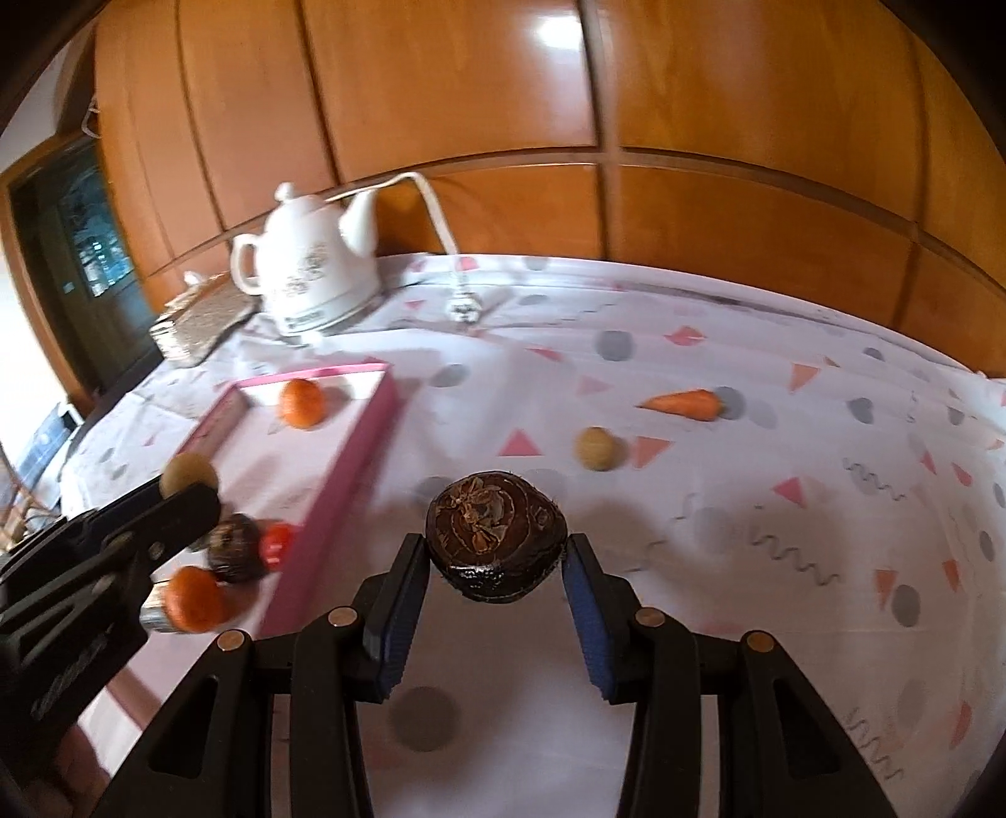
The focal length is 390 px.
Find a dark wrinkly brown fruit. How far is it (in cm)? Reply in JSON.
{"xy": [494, 532], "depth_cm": 10.9}
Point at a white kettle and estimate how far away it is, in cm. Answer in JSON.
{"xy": [315, 265], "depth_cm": 36.2}
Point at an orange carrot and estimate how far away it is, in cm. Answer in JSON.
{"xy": [696, 404], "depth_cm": 23.7}
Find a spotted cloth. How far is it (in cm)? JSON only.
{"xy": [815, 472], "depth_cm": 19.5}
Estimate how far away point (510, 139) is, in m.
0.335
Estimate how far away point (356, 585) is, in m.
0.184
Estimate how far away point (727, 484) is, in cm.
20.4
